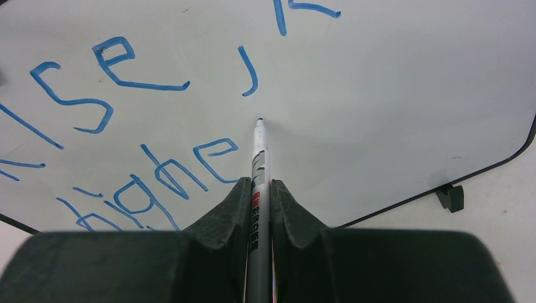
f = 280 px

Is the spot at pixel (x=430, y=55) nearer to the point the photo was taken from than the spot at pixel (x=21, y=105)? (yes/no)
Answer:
no
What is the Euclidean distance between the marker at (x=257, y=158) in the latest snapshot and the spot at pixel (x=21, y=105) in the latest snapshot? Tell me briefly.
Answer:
About 5.2 in, straight-line.
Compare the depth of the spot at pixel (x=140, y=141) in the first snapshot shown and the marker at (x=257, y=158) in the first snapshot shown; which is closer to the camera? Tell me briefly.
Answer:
Closer: the marker at (x=257, y=158) in the first snapshot shown
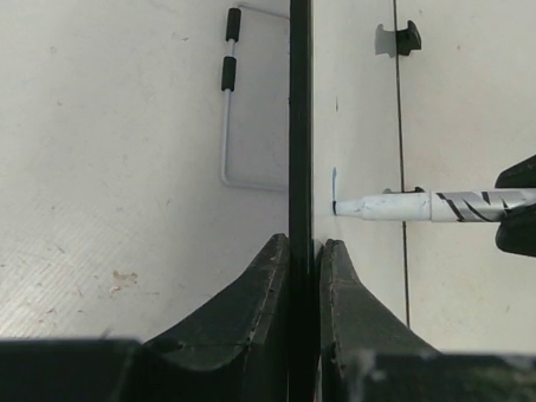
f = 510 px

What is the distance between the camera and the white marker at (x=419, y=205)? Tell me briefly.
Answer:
Somewhere near 5.9 in.
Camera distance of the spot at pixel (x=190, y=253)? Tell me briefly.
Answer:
Around 14.6 in.
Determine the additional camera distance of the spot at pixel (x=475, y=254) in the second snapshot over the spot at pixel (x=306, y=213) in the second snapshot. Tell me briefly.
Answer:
It's 12.7 in farther away.
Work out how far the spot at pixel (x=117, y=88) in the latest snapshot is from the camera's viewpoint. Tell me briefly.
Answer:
14.8 in or so.
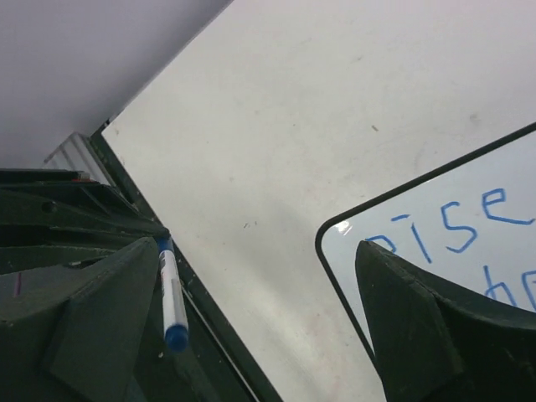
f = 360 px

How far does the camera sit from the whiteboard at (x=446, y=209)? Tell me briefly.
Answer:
About 12.5 in from the camera.
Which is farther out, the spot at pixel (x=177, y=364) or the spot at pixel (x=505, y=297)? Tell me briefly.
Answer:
Looks like the spot at pixel (x=177, y=364).
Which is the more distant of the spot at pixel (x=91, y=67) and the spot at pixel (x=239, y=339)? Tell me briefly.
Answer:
Looks like the spot at pixel (x=91, y=67).
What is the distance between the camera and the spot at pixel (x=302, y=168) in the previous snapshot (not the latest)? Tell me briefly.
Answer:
That's 5.2 in.
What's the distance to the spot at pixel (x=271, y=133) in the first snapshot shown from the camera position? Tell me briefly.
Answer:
Roughly 7.6 in.
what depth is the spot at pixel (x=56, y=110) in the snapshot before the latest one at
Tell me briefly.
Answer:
14.1 in, roughly.
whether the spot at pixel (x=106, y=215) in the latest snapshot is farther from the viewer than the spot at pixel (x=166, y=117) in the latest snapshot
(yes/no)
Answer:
no
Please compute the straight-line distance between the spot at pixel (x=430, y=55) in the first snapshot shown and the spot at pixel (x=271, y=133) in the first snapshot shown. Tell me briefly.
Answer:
Around 4.5 in.
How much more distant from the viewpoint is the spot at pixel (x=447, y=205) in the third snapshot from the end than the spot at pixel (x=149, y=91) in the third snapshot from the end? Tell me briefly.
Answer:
4.8 in more distance.
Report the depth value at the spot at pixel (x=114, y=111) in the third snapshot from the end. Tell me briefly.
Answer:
6.3 in.
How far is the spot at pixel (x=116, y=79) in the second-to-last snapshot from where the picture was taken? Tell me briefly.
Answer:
Close to 14.8 in.
